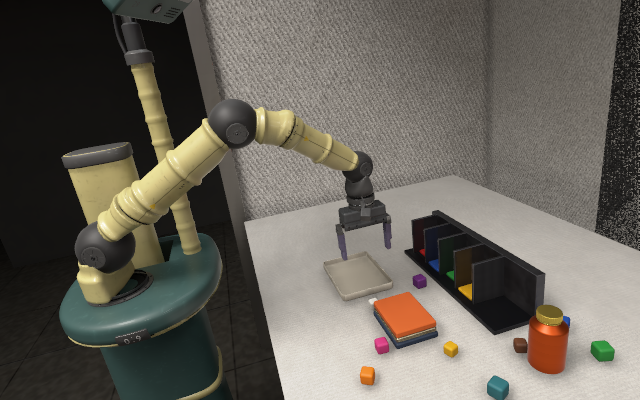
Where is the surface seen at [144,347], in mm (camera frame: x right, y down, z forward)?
(-450, 379, 1002)

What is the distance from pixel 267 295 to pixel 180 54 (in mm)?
2906

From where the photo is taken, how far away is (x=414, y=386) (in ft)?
2.65

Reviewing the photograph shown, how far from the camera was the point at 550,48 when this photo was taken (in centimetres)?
159.9

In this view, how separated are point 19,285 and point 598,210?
13.156 ft

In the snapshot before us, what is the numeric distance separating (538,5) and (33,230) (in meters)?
4.12

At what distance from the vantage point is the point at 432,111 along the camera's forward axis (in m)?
1.97

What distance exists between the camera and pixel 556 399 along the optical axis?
0.74 m

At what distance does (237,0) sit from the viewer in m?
1.60

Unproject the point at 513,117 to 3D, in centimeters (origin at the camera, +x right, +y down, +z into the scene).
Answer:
(93.3, -39.8, 188.3)

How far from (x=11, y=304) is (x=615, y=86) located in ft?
12.76

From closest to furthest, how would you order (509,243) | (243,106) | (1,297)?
1. (243,106)
2. (509,243)
3. (1,297)

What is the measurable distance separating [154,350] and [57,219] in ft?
10.54

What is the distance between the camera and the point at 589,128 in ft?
4.94

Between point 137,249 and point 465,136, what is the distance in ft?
5.59

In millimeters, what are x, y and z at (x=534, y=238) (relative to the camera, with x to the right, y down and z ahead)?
(719, 129, 1309)

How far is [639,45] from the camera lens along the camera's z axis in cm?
127.0

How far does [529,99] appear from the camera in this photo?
176.4 cm

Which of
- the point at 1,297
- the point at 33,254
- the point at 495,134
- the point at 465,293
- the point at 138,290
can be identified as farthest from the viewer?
the point at 33,254

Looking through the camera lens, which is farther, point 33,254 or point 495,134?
point 33,254

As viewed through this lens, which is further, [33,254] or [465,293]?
[33,254]

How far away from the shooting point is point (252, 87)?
1715mm

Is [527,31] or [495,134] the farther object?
[495,134]
